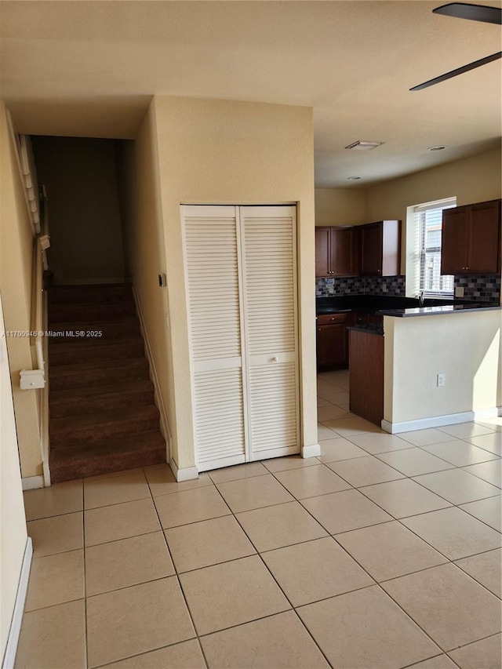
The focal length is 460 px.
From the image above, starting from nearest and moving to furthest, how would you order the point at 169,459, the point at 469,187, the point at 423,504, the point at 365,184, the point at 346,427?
1. the point at 423,504
2. the point at 169,459
3. the point at 346,427
4. the point at 469,187
5. the point at 365,184

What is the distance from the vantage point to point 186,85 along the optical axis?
2.81 metres

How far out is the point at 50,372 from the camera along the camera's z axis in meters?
4.11

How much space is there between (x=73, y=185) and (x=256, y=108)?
12.2 ft

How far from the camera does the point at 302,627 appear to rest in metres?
1.96

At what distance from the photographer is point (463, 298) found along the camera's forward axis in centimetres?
526

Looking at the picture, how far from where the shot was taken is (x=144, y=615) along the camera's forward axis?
2.07 metres

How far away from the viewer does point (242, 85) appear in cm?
284

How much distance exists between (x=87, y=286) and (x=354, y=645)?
463 centimetres

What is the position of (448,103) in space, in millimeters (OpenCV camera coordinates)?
(1447, -1691, 3357)

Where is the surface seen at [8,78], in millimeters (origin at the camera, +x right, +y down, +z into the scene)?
(-1360, -1432, 2564)

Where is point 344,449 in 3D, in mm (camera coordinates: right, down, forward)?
(780, 960, 3811)

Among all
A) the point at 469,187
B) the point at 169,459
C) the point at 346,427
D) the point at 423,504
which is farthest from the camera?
the point at 469,187

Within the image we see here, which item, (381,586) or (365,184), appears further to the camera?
(365,184)

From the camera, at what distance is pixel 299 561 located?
7.86 ft

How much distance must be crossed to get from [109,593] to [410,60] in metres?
3.22

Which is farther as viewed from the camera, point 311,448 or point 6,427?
point 311,448

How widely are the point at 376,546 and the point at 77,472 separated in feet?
7.27

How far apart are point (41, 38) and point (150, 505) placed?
8.80ft

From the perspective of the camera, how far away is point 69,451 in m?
3.60

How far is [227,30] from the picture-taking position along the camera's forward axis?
2133 mm

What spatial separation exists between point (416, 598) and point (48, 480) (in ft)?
8.42

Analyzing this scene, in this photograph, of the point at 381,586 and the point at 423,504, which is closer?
the point at 381,586
